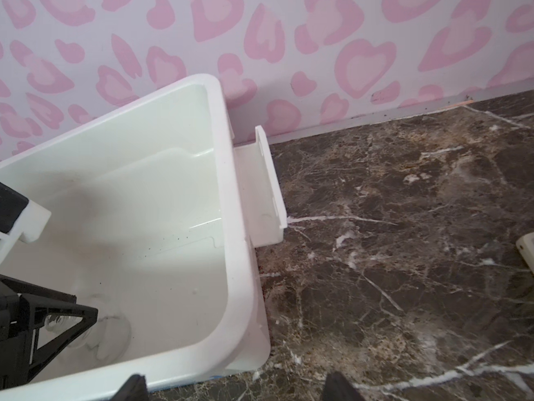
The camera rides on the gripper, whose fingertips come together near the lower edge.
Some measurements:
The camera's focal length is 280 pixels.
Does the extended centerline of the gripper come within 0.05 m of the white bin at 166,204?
nope
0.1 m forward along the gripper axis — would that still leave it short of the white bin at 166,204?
yep
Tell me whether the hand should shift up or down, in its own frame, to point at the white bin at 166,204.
down
